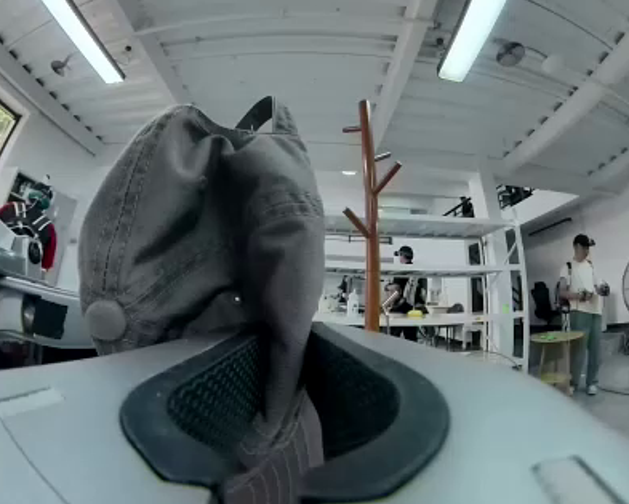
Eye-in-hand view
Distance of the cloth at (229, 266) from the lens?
about 10.6 centimeters

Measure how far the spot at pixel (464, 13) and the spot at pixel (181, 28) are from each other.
about 194.0 centimeters

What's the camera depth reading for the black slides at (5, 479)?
not in frame

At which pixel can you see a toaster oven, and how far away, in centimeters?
not in view

